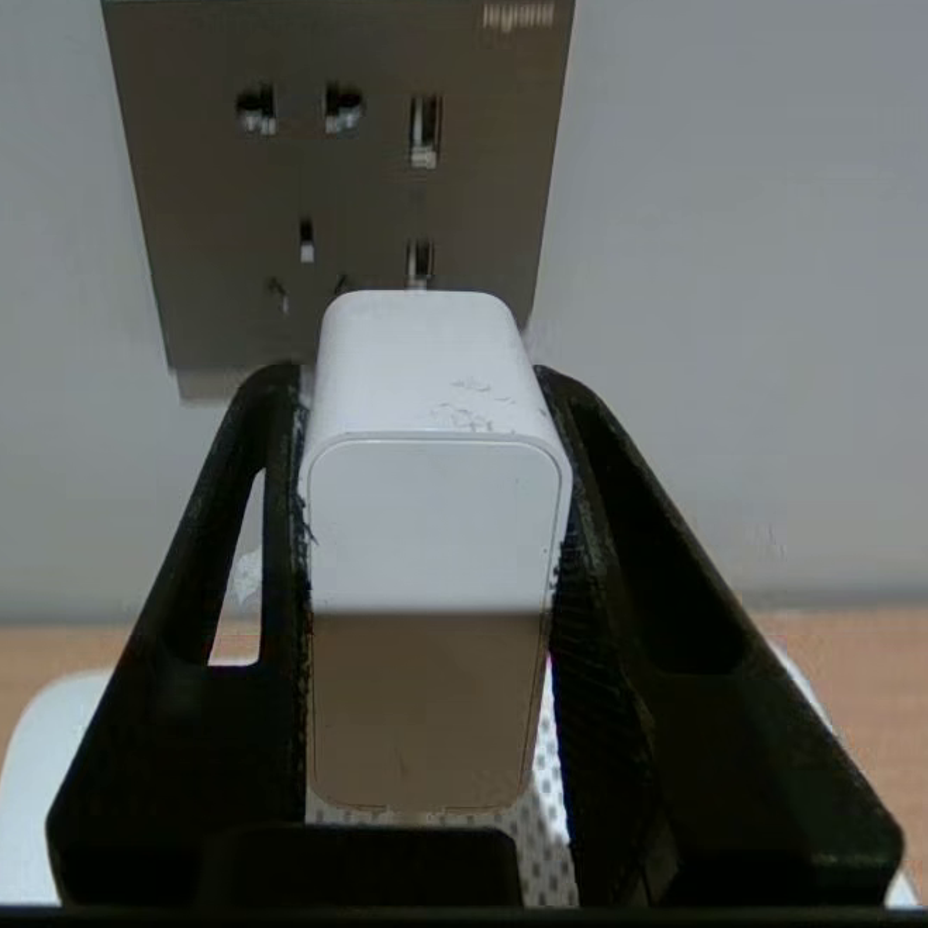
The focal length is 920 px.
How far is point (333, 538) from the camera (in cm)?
8.7
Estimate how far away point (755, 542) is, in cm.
24.9
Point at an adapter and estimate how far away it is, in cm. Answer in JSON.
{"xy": [434, 534], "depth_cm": 8.7}
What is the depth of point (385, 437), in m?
0.082
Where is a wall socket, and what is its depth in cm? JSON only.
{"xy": [338, 169], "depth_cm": 17.5}
